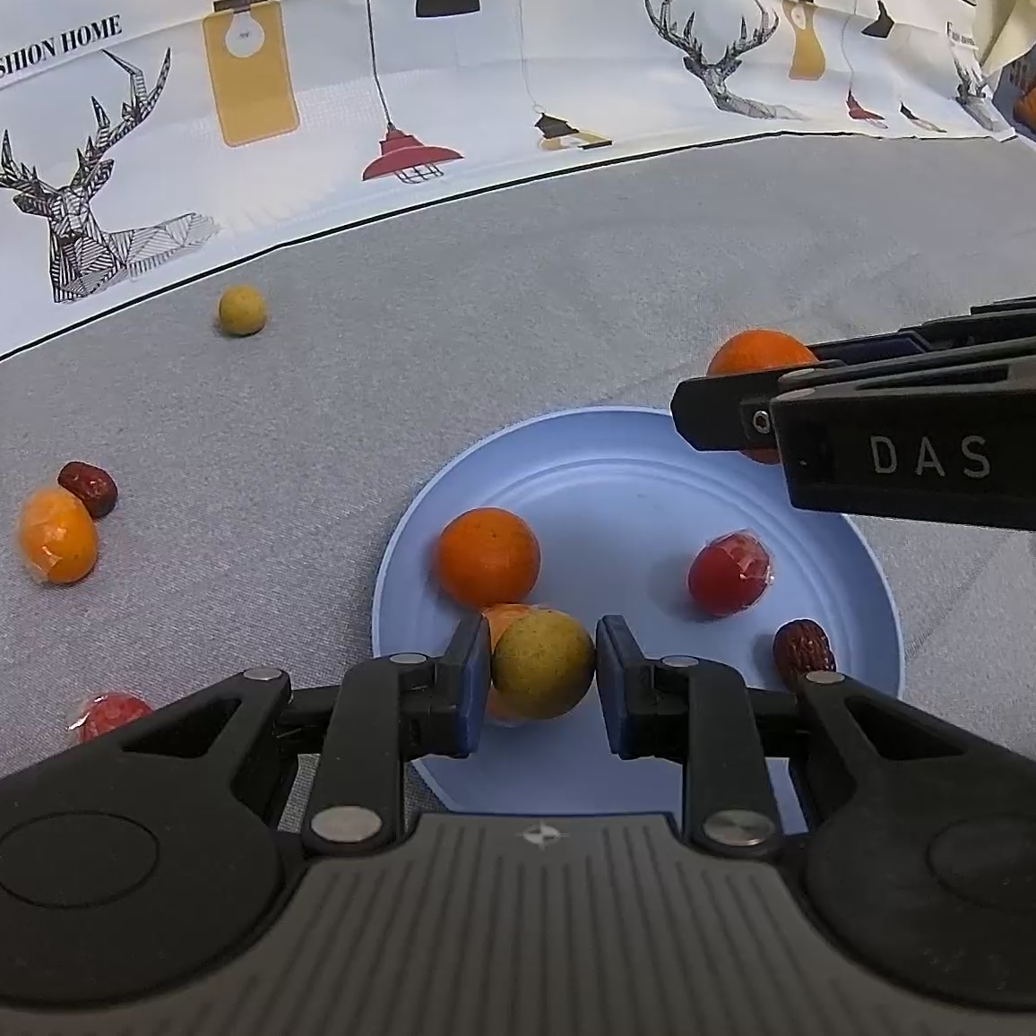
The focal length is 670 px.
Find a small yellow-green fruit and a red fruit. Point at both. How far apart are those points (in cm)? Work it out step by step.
Small yellow-green fruit: at (240, 306), depth ≈ 31.6 cm
Red fruit: at (728, 576), depth ≈ 24.1 cm
Offset across the image ≈ 26.0 cm
Depth offset = 31.6 - 24.1 = 7.5 cm
Straight-line distance = sqrt(offset across the image^2 + depth offset^2) = sqrt(26.0^2 + 7.5^2) = 27.1 cm
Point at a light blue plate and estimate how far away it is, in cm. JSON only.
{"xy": [618, 499], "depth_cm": 28.0}
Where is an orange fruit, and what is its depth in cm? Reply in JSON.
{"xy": [56, 532], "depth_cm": 21.1}
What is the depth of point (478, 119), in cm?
49.0
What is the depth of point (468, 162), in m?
0.464
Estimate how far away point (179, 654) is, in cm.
21.7
